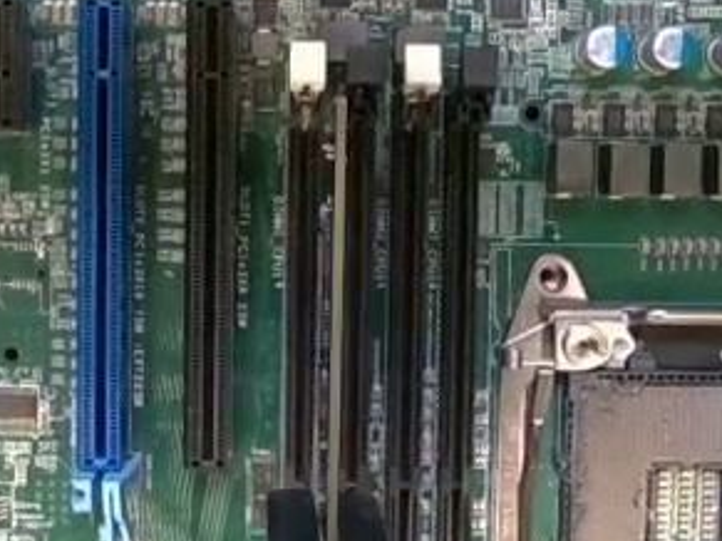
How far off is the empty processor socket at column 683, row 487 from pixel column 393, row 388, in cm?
6.2
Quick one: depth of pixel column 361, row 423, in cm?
19.6
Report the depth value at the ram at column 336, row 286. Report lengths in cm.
18.5
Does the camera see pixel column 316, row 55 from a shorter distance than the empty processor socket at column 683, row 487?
Yes
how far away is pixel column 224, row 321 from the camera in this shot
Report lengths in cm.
19.0
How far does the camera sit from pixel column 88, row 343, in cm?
18.3
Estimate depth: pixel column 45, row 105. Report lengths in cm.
18.7
